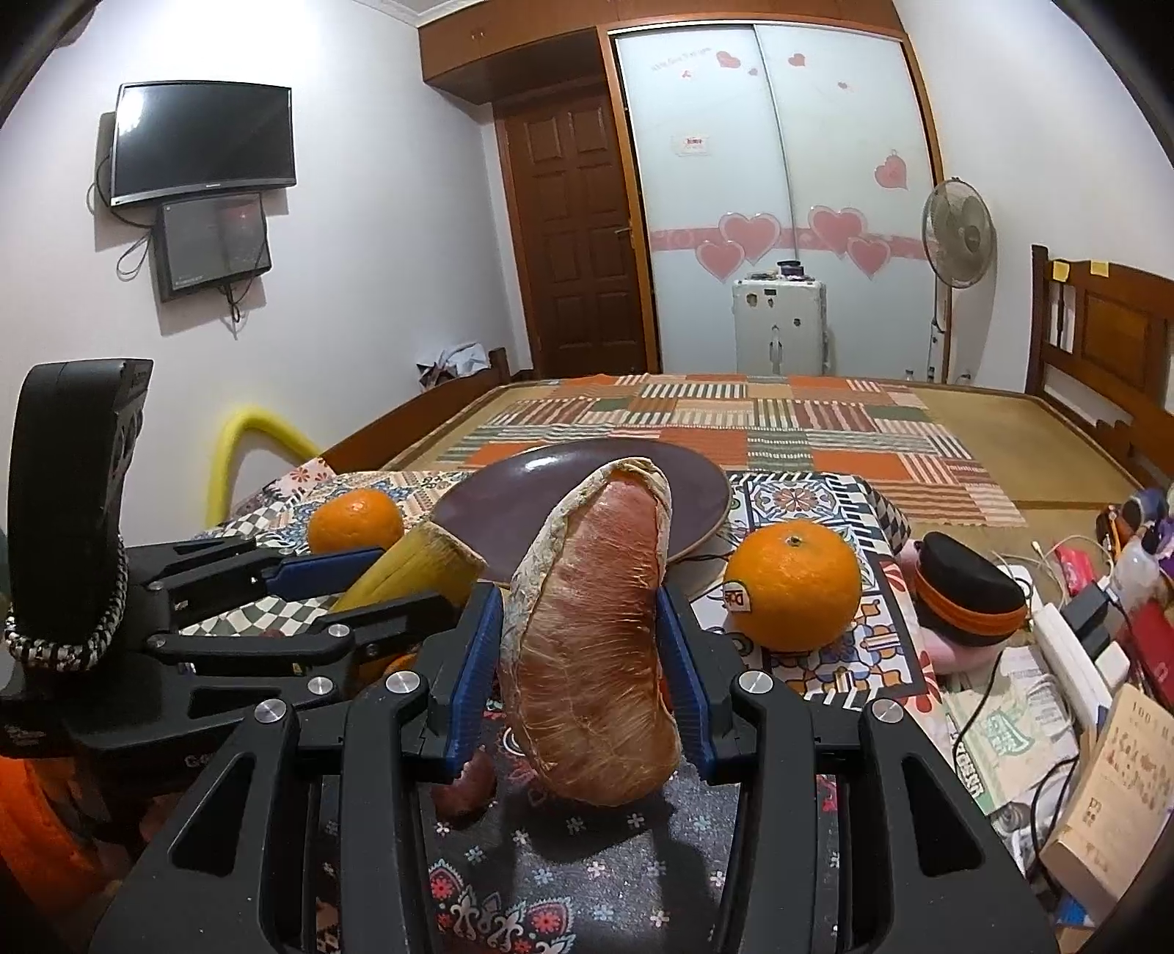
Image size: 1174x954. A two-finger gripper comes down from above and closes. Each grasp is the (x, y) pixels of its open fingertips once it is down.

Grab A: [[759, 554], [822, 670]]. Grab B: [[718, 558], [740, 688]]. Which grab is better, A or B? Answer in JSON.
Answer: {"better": "A", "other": "slips"}

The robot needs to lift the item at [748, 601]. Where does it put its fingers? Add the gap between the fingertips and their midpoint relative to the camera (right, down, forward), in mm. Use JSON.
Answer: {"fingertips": [[701, 591], [877, 616]], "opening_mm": 84, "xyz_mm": [95, 52, 179]}

